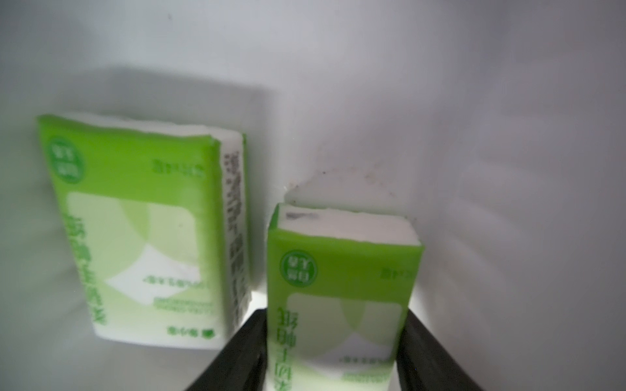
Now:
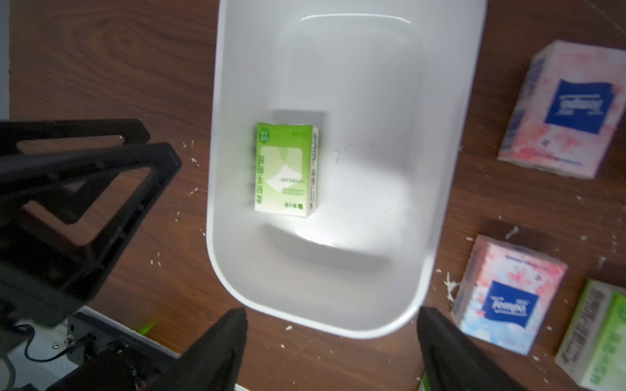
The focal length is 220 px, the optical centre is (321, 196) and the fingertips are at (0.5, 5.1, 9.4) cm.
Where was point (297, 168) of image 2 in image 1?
[184, 255]
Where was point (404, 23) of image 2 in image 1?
out of view
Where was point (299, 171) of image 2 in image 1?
[192, 261]
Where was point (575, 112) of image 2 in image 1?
out of view
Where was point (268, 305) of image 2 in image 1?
out of view
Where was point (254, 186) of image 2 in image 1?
[78, 281]
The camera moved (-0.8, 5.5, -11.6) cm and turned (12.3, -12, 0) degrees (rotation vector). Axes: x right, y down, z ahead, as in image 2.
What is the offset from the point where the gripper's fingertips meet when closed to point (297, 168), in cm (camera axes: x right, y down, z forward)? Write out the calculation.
Match in image 1: (184, 255)
Lens distortion: small
Without the rotation = (184, 255) rotated by (-12.3, 12, 0) degrees = (233, 300)
Shift in y = 300 - 168 = 132 px
Pixels from centre = 300 - 196 = 104 px
Depth = (focal length × move down - pixels from centre × move ahead) / shift = (220 × 5.5 - 104 × (-11.6)) / 132 = (1210 - (-1206.4)) / 132 = 2416.4 / 132 = 18.3 cm
Right of the camera = (x - centre x) × depth / focal length = (297 - 321) × 18.3 / 220 = -2.0 cm
Down from the camera = (y - centre y) × depth / focal length = (168 - 196) × 18.3 / 220 = -2.3 cm
Offset = (right, down, depth) - fingertips = (-2.0, -2.3, 18.3) - (0.5, 5.1, 9.4) = (-2.5, -7.4, 8.9) cm
Is that point where the fingertips would close? no
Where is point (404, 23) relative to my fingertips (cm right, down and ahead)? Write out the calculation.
Match in image 1: out of view, so can't triangulate
Depth ≈ 17.7 cm
Right of the camera ≈ 6.7 cm
Down from the camera ≈ -13.0 cm
Offset = (right, down, depth) - fingertips = (6.7, -13.0, 17.7) - (0.5, 5.1, 9.4) = (6.2, -18.1, 8.3) cm
Is that point where the fingertips would close? no
